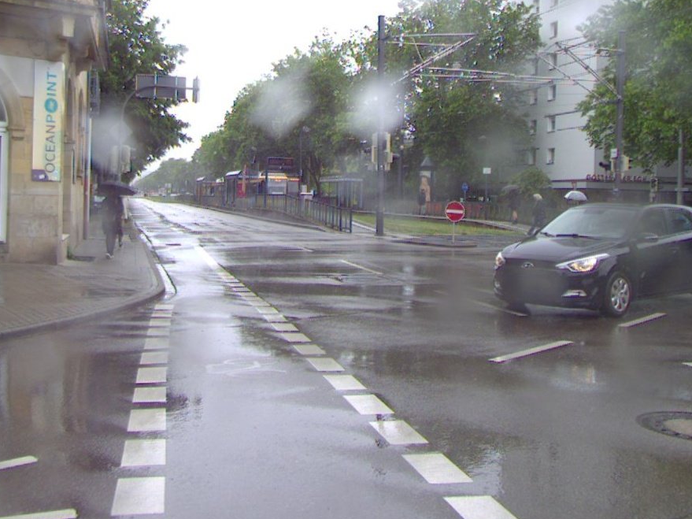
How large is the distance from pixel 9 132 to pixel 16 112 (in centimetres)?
39

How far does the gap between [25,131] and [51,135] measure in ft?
1.69

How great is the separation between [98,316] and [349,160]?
69735mm

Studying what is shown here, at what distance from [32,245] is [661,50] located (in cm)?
4472

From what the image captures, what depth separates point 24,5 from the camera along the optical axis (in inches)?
518

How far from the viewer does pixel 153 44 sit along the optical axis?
140 ft

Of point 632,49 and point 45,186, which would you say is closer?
point 45,186

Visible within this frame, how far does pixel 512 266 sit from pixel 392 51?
64.1 metres

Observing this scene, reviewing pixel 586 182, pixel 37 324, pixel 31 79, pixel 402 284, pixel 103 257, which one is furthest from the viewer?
pixel 586 182

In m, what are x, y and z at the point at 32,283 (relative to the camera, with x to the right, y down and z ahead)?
(-5.96, 0.46, 14.20)

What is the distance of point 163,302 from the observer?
34.9 ft

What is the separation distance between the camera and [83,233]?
22958mm

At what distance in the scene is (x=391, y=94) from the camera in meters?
79.1

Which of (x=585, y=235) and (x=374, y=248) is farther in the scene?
(x=374, y=248)

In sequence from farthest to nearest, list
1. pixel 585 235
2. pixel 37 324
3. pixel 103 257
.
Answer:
1. pixel 103 257
2. pixel 585 235
3. pixel 37 324

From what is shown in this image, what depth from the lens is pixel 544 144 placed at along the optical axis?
7326 cm

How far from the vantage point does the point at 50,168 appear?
1422 centimetres

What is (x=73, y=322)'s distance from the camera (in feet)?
30.0

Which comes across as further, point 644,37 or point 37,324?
point 644,37

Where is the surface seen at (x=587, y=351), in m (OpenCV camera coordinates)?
(3.13, 1.14, 10.82)

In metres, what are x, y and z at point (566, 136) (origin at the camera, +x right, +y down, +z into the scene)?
(18.87, -10.37, 69.52)

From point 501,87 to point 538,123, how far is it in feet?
15.3

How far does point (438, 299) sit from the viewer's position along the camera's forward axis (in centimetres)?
2482
